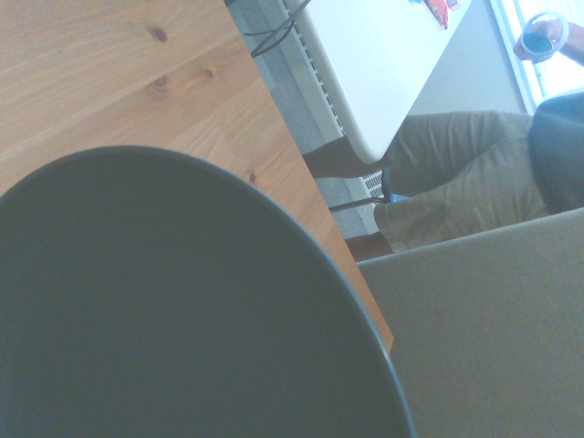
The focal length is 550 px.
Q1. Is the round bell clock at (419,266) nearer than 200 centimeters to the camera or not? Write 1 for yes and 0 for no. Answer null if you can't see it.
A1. null

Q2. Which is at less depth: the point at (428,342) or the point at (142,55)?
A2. The point at (142,55), I think.

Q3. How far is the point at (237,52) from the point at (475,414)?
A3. My estimate is 76.3 centimeters.

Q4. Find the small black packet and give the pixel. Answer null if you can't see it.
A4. null

